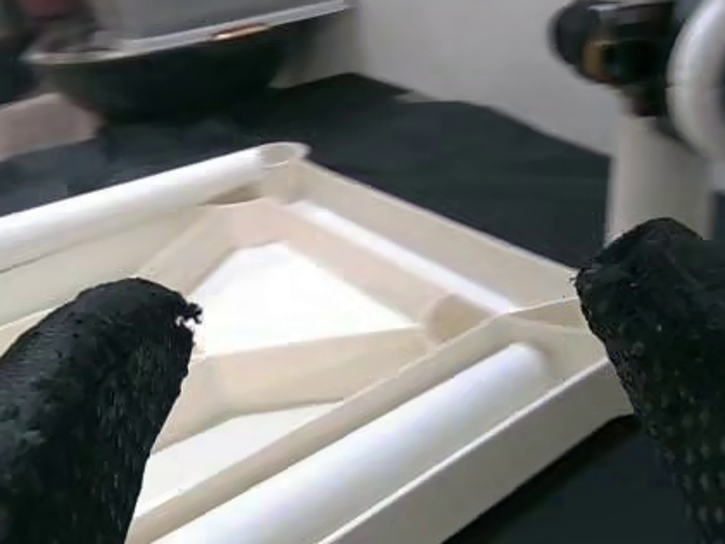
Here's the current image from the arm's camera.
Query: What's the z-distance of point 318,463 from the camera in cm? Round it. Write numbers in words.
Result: twenty-four centimetres
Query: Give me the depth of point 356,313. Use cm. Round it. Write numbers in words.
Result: thirty-nine centimetres
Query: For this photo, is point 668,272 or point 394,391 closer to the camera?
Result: point 668,272
